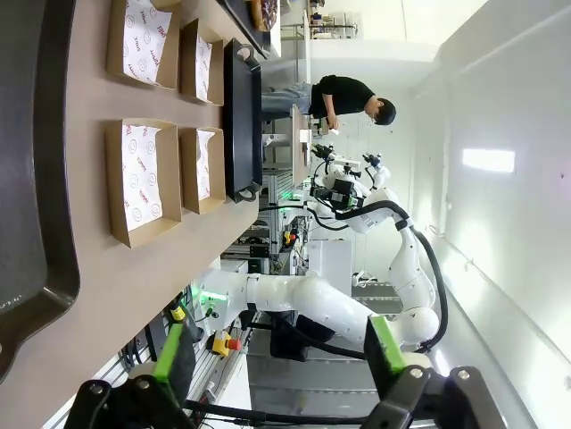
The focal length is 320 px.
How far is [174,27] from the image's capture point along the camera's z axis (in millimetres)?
388

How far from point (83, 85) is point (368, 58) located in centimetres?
451.5

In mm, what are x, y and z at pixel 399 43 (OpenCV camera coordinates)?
(1622, -2494, 3937)

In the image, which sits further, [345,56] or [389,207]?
[345,56]

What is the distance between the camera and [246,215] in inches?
35.80

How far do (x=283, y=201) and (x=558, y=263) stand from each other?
7.236 feet

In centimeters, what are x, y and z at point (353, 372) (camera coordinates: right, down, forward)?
(86.3, 193.0, 370.4)

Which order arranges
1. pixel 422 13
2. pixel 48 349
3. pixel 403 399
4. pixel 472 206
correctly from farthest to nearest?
pixel 422 13 > pixel 472 206 > pixel 48 349 > pixel 403 399

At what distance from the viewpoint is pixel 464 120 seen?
10.777ft

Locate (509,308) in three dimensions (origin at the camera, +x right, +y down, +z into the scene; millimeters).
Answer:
(1936, 774, 2237)

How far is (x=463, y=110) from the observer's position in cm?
328.0

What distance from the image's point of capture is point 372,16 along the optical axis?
13.152ft

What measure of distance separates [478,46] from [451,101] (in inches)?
34.63

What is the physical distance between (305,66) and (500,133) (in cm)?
240.3

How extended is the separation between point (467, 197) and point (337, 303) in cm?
302.8

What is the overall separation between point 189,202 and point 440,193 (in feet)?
13.263

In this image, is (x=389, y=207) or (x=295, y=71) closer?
(x=389, y=207)

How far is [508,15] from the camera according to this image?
7.016 ft

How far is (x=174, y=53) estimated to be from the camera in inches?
15.65

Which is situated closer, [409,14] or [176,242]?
[176,242]

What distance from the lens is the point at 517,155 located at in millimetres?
2293

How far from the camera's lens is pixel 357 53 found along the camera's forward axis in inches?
159.09

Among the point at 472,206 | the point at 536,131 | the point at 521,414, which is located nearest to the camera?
the point at 521,414
